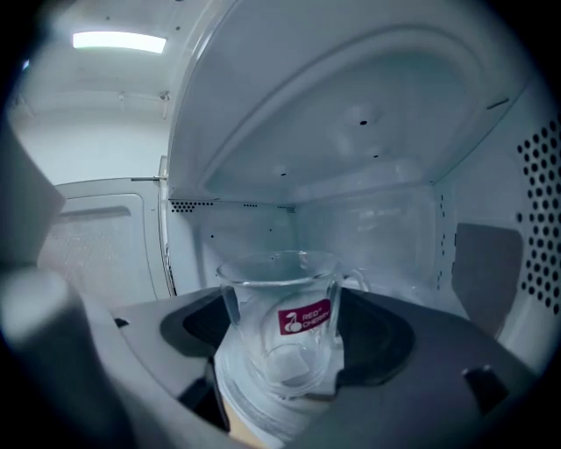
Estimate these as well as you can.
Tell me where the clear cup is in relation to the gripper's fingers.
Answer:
The clear cup is between the gripper's two dark fingers.
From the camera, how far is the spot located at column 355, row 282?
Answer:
Approximately 227 millimeters
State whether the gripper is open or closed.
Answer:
The gripper is partly open, with its dark fingers on either side of a clear glass cup.
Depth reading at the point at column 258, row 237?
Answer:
Approximately 265 millimeters
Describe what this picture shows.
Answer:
A wrist-camera view shows a gripper's dark fingers around a clear cup with a red label, inside what looks like a white microwave with its door open.
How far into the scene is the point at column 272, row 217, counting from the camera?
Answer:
Approximately 286 millimeters
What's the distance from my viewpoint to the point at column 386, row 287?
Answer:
Approximately 190 millimeters
